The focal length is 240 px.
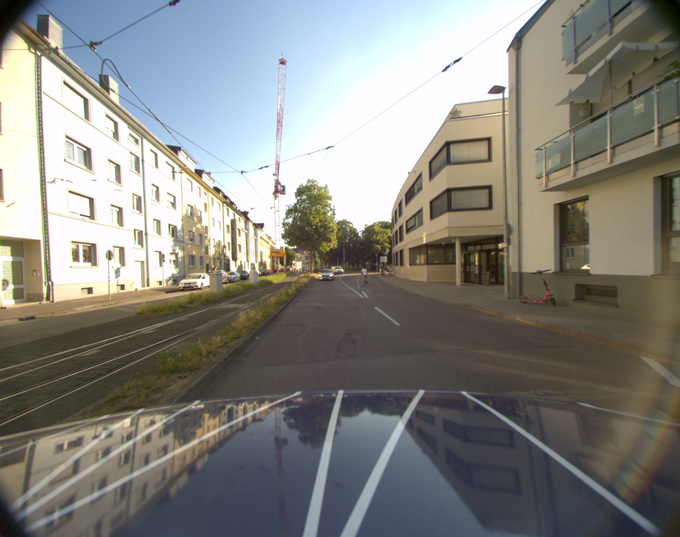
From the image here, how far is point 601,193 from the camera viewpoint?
6.72 m

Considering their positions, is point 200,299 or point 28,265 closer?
point 200,299

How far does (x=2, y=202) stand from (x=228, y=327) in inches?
517

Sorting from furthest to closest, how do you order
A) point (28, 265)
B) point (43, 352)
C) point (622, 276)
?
point (28, 265), point (622, 276), point (43, 352)

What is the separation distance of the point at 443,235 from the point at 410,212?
878 cm

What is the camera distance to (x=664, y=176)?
5592 millimetres

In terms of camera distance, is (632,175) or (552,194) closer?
(632,175)

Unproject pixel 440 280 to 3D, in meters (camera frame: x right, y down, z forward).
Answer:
(8.30, 0.80, 19.93)

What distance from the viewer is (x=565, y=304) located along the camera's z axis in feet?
25.5

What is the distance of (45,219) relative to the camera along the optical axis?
12.3 m

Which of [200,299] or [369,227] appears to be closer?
[200,299]

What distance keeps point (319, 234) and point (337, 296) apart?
30521 millimetres

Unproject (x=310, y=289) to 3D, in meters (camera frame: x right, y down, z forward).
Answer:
(-2.51, 1.47, 19.62)

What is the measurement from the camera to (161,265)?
22508 millimetres

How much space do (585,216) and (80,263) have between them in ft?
80.1

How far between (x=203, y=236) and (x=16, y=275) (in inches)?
843

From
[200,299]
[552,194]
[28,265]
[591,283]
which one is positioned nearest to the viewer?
[591,283]

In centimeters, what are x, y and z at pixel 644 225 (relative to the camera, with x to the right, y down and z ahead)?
(742, -111, 584)

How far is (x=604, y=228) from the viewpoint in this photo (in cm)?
670

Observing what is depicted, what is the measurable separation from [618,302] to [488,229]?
9394 mm

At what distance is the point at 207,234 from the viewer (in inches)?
1353

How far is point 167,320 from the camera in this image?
8205mm

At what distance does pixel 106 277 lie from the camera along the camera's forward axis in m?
16.1
